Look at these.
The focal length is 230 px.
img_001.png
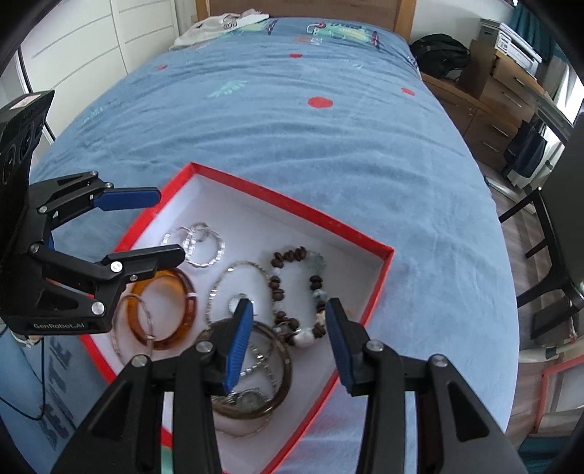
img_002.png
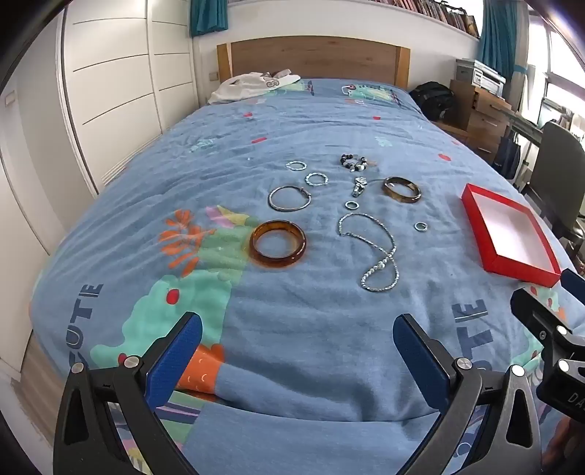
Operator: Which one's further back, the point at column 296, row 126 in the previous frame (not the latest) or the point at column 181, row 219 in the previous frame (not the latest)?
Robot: the point at column 296, row 126 in the previous frame (not the latest)
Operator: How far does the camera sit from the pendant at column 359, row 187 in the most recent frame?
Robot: 0.388 m
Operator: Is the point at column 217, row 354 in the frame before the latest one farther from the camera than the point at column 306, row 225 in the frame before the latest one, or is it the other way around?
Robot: the point at column 306, row 225 in the frame before the latest one
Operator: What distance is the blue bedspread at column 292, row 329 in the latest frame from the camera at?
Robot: 0.218 m
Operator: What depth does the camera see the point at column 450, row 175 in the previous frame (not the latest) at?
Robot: 0.245 m
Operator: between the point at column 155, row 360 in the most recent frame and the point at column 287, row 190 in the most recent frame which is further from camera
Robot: the point at column 287, row 190 in the most recent frame
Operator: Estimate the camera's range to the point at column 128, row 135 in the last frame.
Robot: 0.878 m
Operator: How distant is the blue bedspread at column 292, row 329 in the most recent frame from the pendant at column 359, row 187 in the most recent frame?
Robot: 0.284 m
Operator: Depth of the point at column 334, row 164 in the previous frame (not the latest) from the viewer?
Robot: 0.239 m
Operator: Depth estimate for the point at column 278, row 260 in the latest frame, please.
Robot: 0.278 m
